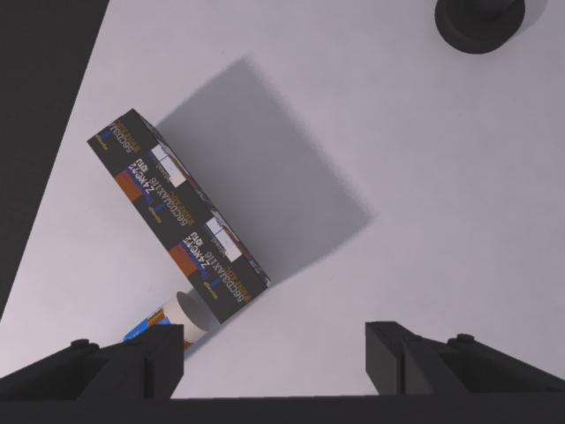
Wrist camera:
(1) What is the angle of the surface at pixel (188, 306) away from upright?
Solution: Roughly 0°.
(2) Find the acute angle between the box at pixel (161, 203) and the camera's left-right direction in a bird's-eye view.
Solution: Roughly 52°.
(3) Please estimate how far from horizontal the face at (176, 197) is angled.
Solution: Roughly 0°.
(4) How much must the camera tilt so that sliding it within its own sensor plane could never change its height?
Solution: Roughly 5°.
